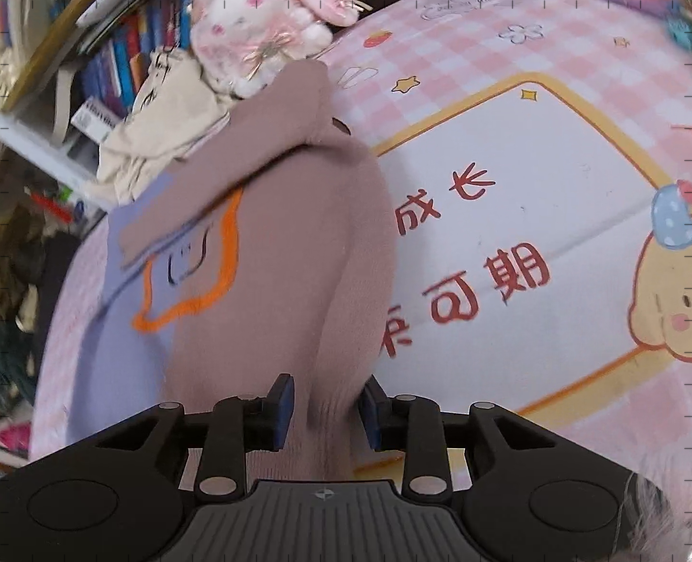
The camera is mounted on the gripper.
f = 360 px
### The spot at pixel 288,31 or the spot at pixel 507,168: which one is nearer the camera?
The spot at pixel 507,168

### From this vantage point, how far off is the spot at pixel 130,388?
Around 10.0 inches

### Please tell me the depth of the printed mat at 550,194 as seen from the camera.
Around 6.4 inches

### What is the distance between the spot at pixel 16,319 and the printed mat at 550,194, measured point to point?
Around 36.2 inches

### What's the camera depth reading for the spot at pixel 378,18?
Around 15.0 inches

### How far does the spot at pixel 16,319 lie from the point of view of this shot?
Around 21.0 inches

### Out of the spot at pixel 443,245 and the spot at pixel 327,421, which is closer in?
The spot at pixel 327,421

